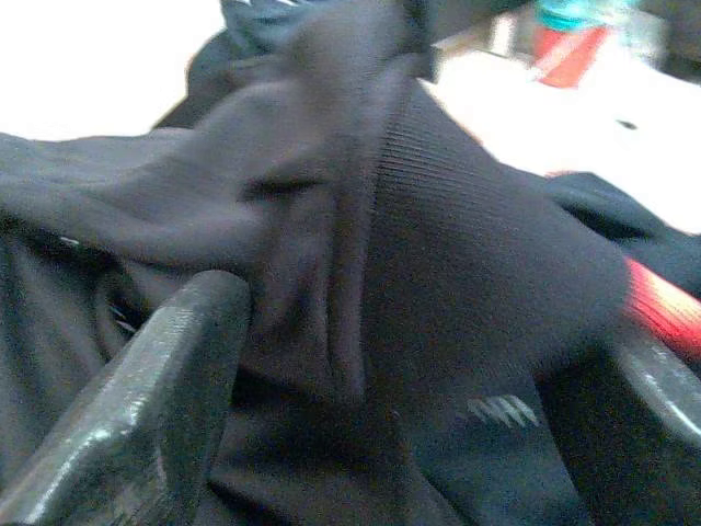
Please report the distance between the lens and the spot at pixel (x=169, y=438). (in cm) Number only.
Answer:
6.1
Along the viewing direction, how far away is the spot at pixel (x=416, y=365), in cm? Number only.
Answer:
8.0
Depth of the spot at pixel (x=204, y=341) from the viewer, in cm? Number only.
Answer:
7.1
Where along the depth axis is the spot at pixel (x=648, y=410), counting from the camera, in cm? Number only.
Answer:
6.1
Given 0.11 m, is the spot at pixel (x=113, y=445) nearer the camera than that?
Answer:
yes
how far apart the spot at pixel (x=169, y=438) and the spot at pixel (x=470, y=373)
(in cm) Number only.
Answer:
4.5
